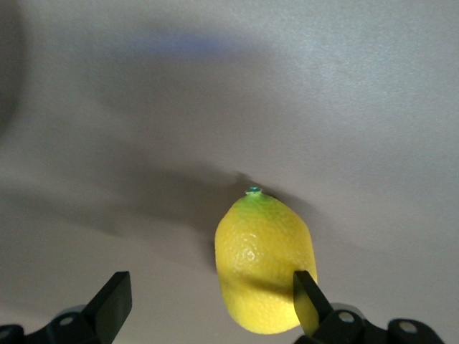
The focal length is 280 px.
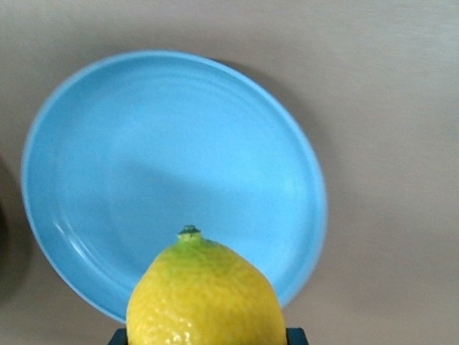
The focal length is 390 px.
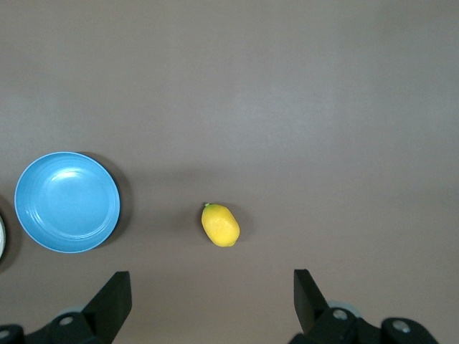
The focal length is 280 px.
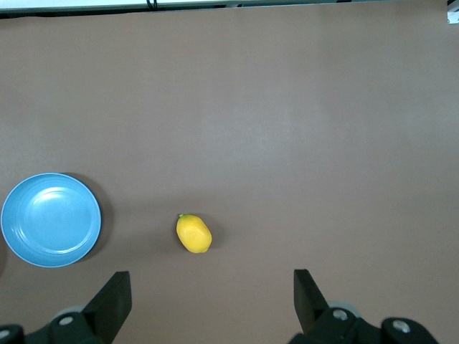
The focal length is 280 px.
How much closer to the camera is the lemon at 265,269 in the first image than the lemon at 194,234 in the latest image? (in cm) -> 41.6 cm
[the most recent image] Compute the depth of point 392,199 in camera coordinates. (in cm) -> 64.4 cm
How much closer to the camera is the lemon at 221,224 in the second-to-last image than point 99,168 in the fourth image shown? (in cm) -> 9.4 cm
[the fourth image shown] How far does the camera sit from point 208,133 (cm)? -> 60.9 cm
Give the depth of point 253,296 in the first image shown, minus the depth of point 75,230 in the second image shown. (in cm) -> -13.7 cm
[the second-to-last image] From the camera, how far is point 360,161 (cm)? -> 55.3 cm
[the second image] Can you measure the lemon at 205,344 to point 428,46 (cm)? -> 20.6 cm
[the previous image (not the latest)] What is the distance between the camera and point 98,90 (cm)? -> 52.8 cm
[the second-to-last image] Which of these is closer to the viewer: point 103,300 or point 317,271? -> Point 103,300
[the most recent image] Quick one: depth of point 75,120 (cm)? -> 58.9 cm
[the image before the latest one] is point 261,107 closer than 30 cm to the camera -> No
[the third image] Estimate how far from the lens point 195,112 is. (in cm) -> 53.6 cm
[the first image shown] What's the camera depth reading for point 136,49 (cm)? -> 15.4 cm
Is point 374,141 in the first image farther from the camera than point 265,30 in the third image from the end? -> No
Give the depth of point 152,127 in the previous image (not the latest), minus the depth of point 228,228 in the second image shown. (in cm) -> 26.7 cm
